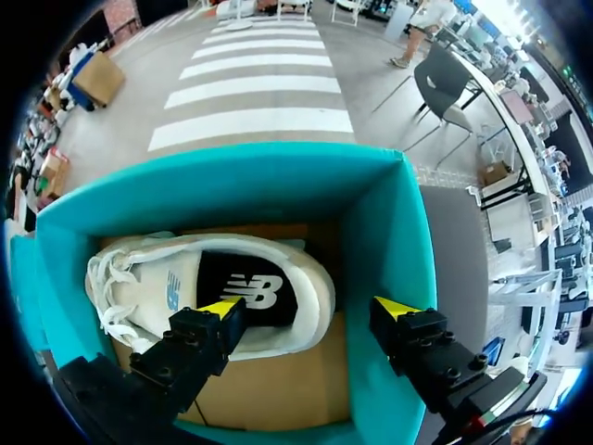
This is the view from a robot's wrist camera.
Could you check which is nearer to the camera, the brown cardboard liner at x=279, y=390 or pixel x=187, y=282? pixel x=187, y=282
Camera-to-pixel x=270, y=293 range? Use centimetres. around 15.0 centimeters
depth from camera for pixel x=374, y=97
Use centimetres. around 133.9 centimeters
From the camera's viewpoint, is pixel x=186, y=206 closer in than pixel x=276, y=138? yep
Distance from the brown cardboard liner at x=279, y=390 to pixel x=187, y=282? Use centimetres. around 18.2 centimeters
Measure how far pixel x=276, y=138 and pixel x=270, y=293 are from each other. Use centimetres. around 114.0 centimeters
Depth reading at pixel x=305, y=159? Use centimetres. around 9.2 centimeters
